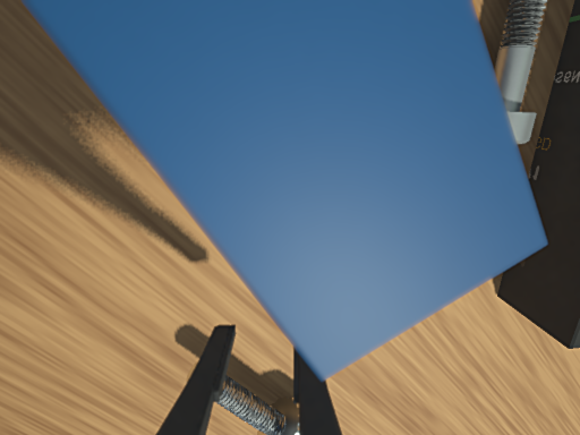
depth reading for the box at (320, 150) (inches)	1.6
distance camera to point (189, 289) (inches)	5.9
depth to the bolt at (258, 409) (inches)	6.1
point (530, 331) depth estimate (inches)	7.6
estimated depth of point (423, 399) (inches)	7.8
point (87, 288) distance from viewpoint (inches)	5.6
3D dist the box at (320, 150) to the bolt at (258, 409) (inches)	5.9
